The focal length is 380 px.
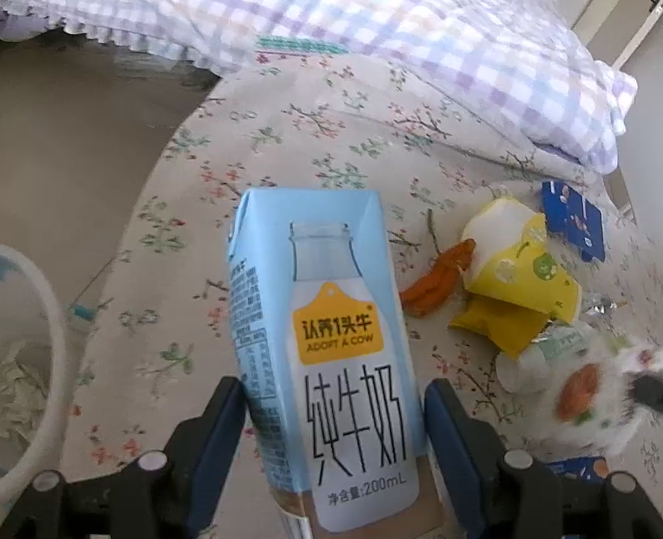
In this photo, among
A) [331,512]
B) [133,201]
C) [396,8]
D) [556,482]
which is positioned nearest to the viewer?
[556,482]

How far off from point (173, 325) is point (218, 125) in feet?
0.594

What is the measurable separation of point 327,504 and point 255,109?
0.316m

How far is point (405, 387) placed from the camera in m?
0.109

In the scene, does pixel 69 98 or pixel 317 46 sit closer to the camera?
pixel 317 46

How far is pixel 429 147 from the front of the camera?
1.190 ft

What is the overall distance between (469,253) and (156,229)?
217 millimetres

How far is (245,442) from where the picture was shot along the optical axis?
179 mm

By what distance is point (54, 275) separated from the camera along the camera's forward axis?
0.495 meters

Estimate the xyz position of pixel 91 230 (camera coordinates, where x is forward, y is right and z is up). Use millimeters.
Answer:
(556, -408, 72)

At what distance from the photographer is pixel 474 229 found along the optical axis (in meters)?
0.278

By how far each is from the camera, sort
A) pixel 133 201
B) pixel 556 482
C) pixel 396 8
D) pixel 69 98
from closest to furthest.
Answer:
pixel 556 482, pixel 396 8, pixel 133 201, pixel 69 98

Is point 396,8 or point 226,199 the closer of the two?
point 226,199

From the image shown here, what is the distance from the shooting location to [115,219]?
582 millimetres

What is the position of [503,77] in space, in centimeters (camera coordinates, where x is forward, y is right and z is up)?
(32.1, 17.0, 19.4)

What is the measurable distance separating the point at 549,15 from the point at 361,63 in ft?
2.481

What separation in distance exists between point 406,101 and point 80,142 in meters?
0.679

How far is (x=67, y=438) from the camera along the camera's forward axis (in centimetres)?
15.7

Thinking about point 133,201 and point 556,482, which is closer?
point 556,482

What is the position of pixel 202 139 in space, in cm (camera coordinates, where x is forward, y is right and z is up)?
(28.8, -10.5, 10.7)

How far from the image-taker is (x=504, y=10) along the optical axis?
0.517 m

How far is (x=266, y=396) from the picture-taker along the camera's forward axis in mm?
102

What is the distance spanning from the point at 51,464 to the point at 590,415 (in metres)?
0.301
